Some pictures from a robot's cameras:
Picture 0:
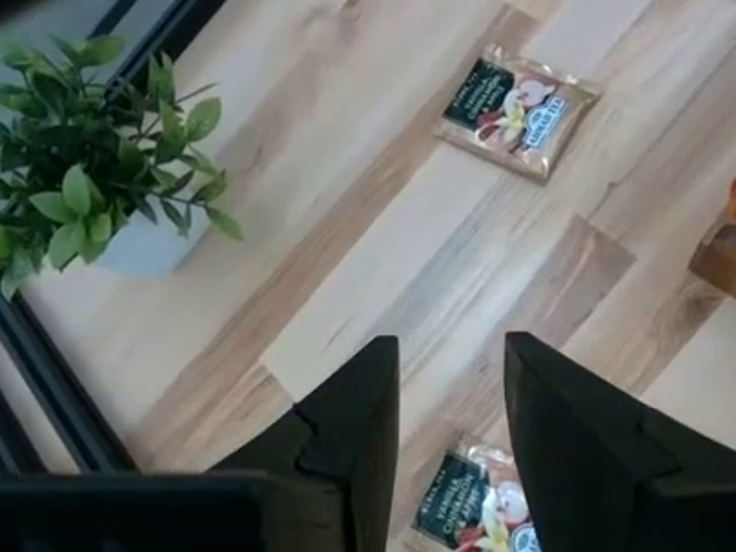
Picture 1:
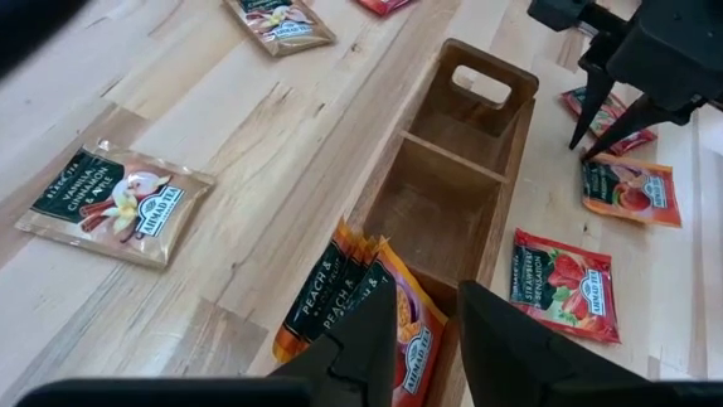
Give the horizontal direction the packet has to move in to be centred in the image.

right

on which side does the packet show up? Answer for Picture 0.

right

